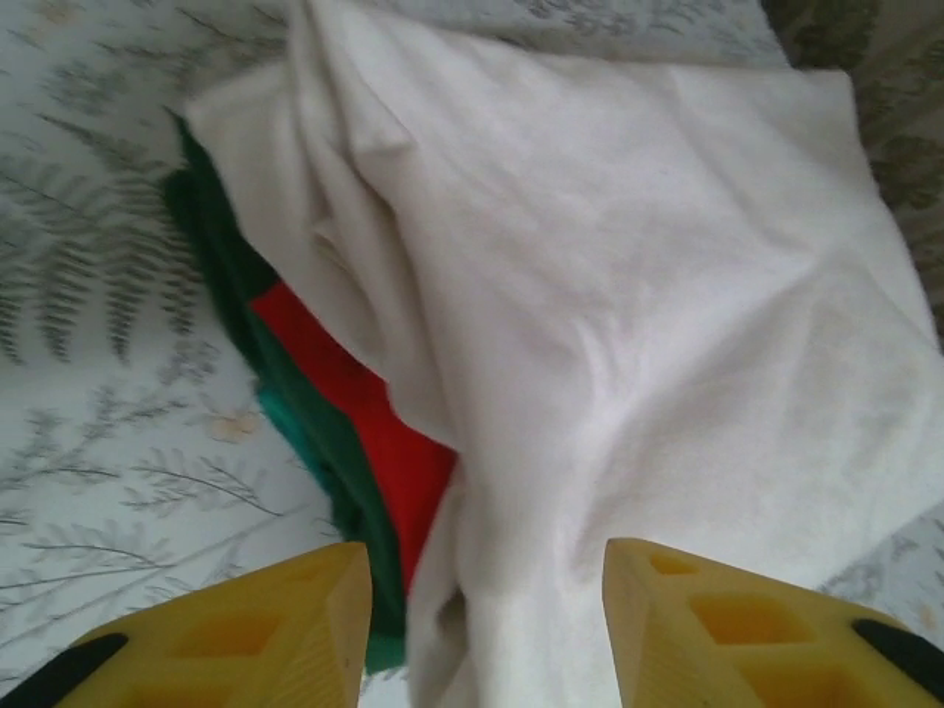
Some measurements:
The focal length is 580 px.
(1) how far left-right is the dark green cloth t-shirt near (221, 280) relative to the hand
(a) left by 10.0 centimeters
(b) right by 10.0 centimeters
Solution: (a) left by 10.0 centimeters
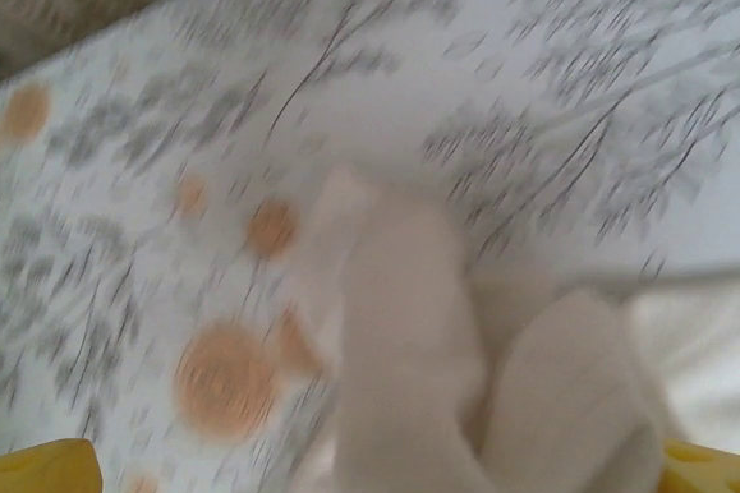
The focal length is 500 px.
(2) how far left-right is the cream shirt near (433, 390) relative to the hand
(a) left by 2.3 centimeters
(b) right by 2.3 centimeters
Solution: (b) right by 2.3 centimeters
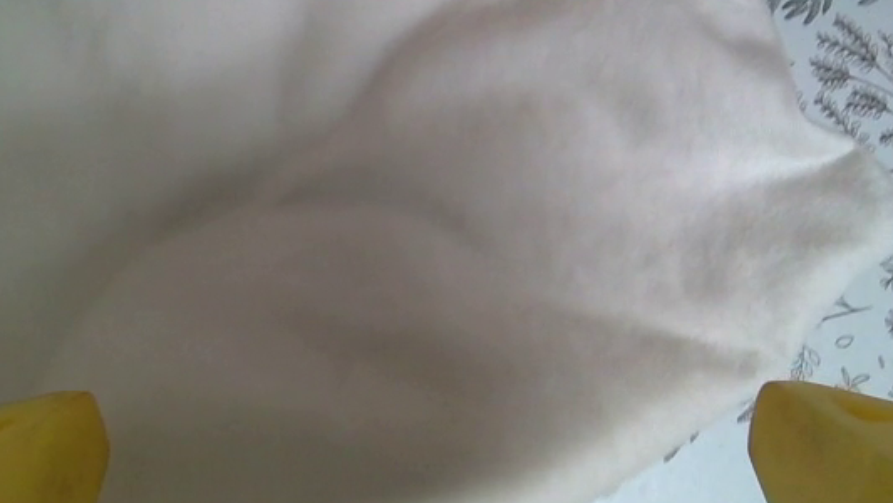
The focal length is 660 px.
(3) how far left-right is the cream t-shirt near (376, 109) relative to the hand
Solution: left by 1.2 centimeters
